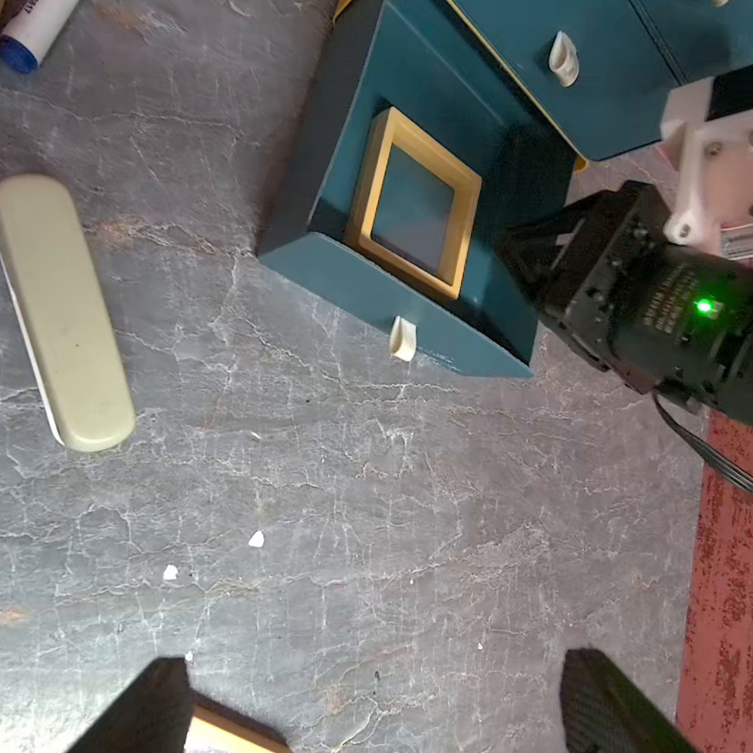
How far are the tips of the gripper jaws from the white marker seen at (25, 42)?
26.7 cm.
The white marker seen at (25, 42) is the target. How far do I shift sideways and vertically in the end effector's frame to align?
Left by 14.8 cm, up by 11.0 cm.
